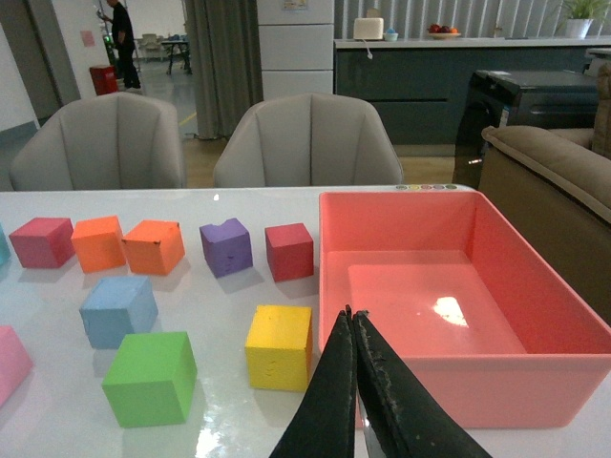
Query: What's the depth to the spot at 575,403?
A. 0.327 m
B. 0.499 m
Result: A. 0.327 m
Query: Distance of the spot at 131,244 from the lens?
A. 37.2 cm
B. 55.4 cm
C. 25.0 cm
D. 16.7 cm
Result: B. 55.4 cm
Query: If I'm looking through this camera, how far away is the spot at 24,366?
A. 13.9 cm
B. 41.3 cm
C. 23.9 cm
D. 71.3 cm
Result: B. 41.3 cm
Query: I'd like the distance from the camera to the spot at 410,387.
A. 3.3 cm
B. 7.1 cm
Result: B. 7.1 cm
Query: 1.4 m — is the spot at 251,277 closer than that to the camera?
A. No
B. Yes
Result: B. Yes
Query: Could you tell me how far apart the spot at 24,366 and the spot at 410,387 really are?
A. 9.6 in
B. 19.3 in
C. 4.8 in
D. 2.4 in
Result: B. 19.3 in
